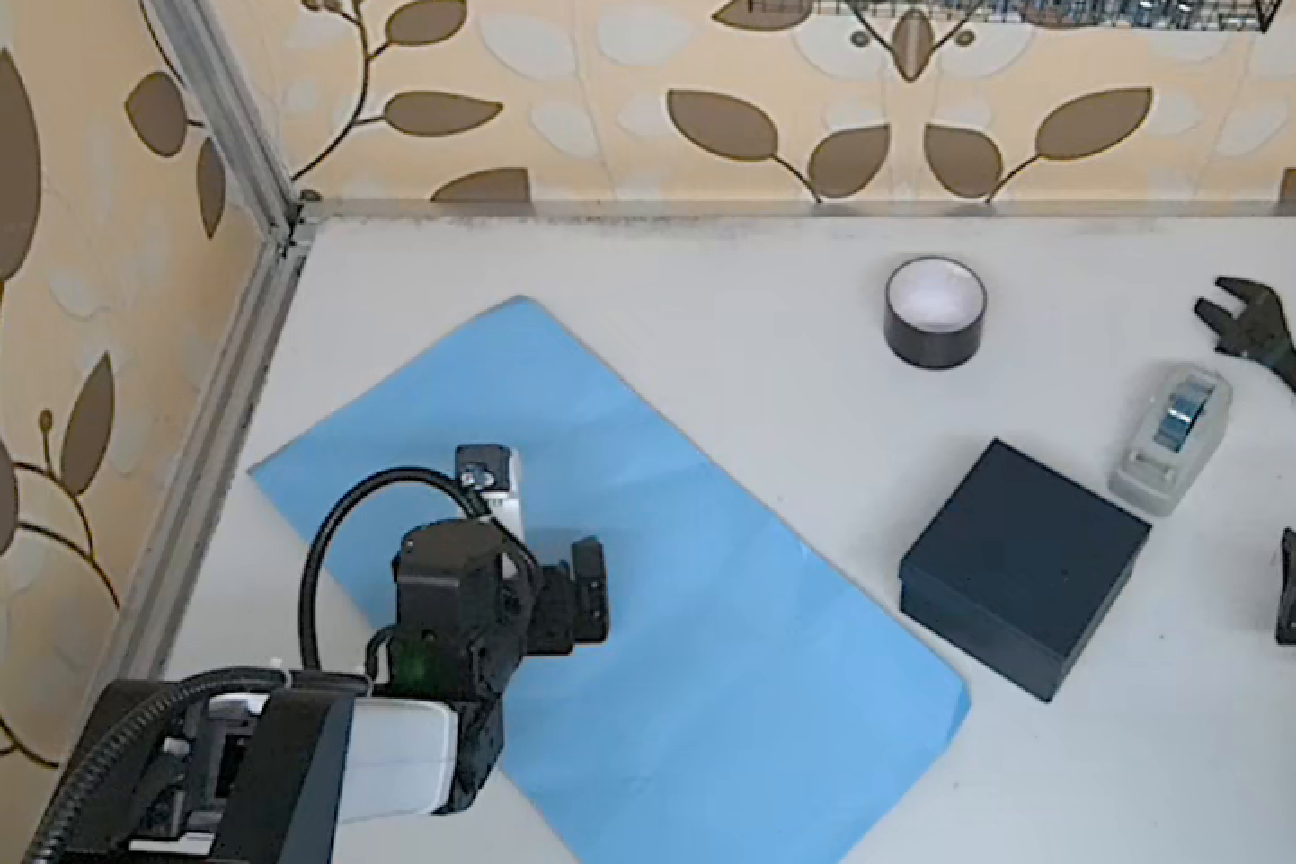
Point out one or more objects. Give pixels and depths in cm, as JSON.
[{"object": "black tape roll", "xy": [933, 304], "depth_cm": 114.5}, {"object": "black adjustable wrench", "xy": [1259, 329], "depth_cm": 112.7}]
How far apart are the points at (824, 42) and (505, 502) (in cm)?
49.3
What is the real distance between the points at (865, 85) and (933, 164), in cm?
11.6
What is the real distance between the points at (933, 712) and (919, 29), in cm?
55.4
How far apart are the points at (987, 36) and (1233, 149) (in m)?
0.265
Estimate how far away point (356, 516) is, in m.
0.843
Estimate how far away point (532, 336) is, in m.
1.149
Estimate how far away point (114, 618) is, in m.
1.023
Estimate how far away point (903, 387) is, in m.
1.105
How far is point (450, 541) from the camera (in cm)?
76.0
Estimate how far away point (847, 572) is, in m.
0.989
